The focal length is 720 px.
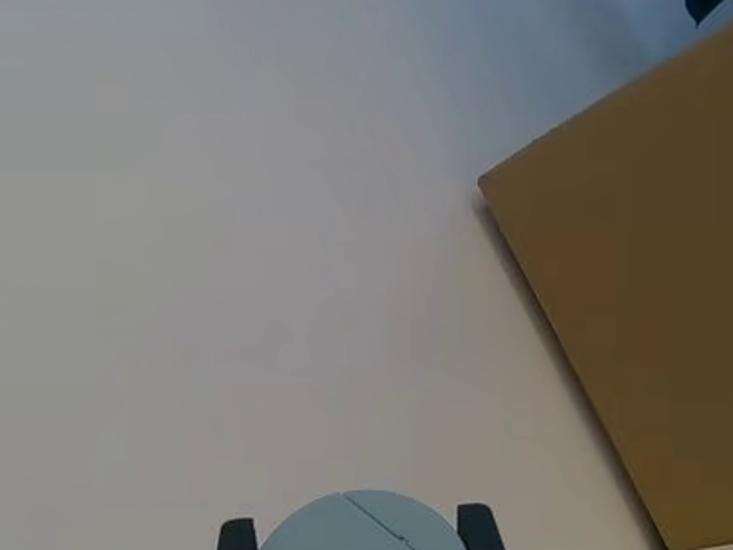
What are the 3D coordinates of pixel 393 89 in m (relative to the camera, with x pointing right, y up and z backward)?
(0.031, 0.219, -0.858)

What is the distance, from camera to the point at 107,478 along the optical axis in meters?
0.439

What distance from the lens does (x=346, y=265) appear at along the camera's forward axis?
687 millimetres

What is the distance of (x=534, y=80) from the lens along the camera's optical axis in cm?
118.6

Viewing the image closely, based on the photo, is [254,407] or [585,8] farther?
[585,8]

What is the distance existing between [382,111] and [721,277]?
16.35 inches

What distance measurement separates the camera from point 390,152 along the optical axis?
80.9 centimetres

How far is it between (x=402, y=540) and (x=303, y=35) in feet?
2.203

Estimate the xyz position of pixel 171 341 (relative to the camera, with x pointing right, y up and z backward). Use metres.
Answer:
(-0.142, -0.048, -0.512)

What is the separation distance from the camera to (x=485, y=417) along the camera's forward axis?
76.1 cm

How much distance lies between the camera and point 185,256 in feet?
1.800

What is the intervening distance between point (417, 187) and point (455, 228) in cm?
7.3

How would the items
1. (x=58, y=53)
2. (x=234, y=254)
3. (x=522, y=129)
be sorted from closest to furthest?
(x=58, y=53), (x=234, y=254), (x=522, y=129)

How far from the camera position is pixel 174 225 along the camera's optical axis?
55.2 centimetres

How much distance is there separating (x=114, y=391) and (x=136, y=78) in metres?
0.260

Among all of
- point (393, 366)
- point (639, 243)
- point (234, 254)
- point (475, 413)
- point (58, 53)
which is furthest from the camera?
point (639, 243)

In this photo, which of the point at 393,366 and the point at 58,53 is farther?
the point at 393,366

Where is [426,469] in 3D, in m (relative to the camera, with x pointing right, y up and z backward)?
(0.055, -0.181, -0.660)

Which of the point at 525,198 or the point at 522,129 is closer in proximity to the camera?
the point at 525,198

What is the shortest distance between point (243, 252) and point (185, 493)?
0.208 meters

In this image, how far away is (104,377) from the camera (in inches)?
18.26

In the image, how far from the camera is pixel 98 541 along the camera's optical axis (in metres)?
0.419

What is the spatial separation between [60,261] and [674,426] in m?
0.722
